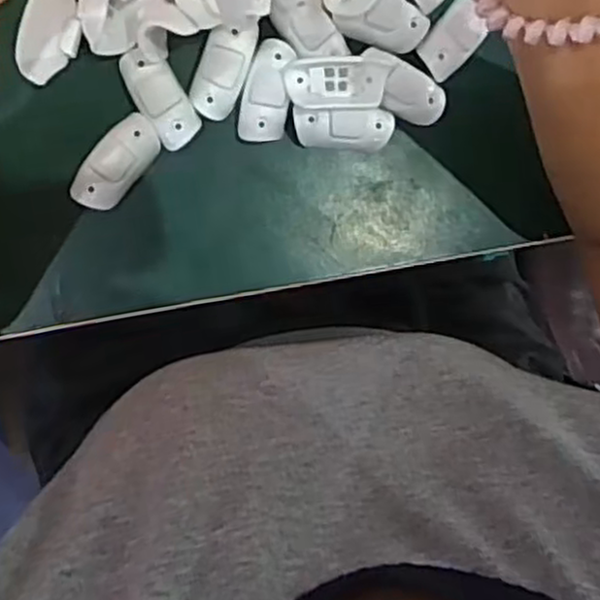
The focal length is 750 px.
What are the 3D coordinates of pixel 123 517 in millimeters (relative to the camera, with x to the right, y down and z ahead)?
(-62, 76, 271)

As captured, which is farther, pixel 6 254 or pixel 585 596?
pixel 6 254

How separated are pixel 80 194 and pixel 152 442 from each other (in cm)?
14.5

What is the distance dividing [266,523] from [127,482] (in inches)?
2.23

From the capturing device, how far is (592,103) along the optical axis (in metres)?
0.286

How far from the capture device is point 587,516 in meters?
0.250

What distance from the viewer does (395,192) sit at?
1.368 ft

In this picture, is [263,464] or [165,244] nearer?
[263,464]

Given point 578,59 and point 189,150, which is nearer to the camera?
point 578,59

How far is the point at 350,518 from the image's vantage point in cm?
27.0

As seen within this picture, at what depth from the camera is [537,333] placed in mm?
605

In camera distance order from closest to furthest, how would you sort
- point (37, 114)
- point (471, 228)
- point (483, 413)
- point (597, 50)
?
point (597, 50) → point (483, 413) → point (37, 114) → point (471, 228)

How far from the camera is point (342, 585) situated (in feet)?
0.799

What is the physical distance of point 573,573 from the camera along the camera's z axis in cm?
23.4

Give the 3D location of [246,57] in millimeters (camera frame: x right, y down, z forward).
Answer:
(-27, -122, 373)

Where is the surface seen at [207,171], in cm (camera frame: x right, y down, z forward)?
(-5.0, -7.0, 40.5)

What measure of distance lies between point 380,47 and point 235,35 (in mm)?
78

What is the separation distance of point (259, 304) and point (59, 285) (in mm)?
259

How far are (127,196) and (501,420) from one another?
22.1 centimetres

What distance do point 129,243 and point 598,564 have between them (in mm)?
272

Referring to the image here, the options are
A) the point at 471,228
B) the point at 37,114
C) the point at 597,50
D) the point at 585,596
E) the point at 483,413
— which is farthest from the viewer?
the point at 471,228

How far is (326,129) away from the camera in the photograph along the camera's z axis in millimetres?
383

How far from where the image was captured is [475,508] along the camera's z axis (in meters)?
0.266
